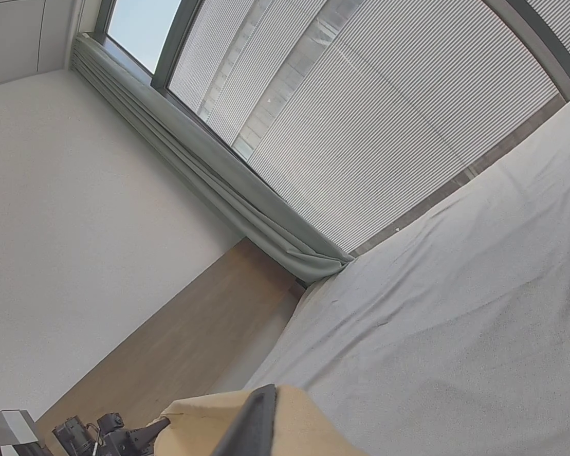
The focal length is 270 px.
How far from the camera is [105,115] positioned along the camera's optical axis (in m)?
1.54

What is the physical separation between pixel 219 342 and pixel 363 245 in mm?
868

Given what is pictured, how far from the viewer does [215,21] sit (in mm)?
1238

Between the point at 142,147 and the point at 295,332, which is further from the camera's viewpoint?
the point at 142,147

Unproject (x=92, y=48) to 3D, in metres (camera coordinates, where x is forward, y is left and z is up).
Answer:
(1.416, 1.339, 1.297)

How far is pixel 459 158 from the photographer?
1.01 meters

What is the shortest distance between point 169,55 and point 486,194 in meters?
1.80

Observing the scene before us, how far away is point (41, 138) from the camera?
1187 millimetres

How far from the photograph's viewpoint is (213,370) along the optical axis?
1.00 meters

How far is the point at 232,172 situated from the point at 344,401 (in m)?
1.18

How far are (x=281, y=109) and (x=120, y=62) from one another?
1.21m

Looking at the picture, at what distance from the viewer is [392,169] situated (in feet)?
3.85

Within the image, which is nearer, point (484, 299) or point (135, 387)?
point (484, 299)

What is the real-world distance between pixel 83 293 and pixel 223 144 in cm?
109.3

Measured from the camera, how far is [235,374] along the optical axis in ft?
3.54

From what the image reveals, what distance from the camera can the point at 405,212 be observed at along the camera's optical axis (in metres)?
1.22

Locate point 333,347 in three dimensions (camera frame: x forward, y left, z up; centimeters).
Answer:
(73.7, -14.5, -35.1)

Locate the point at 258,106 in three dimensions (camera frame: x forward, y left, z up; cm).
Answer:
(135.5, 13.7, 64.7)

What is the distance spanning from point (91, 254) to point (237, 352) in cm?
81.0

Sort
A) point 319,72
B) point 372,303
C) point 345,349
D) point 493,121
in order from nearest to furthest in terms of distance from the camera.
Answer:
point 345,349, point 372,303, point 493,121, point 319,72

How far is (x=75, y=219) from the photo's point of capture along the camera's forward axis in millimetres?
1080

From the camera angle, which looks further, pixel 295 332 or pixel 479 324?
pixel 295 332

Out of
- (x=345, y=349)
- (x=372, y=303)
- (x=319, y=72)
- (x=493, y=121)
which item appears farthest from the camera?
(x=319, y=72)
